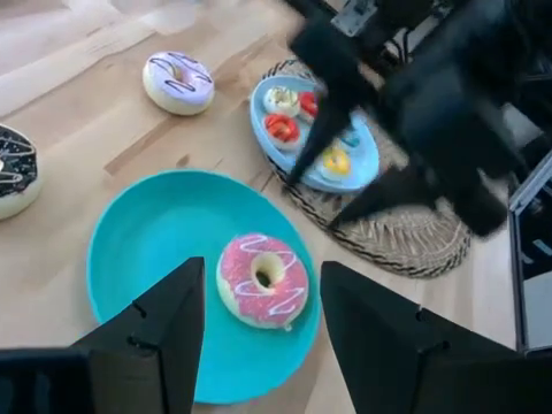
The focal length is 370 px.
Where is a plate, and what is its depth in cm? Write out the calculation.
Pixel: (139, 240)
Endpoints: (110, 202), (305, 358)
Size in pixels = sqrt((305 - 110)**2 + (358 - 202)**2) = 250 px
Actual size ~ 19.1 cm
Depth = focal length * actual size / size in pixels = 370 * 19.1 / 250 = 28.3 cm
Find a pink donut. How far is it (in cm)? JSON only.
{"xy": [263, 280], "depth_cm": 31.3}
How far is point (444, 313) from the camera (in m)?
0.382
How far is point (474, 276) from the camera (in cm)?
42.5
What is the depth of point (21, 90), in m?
0.341
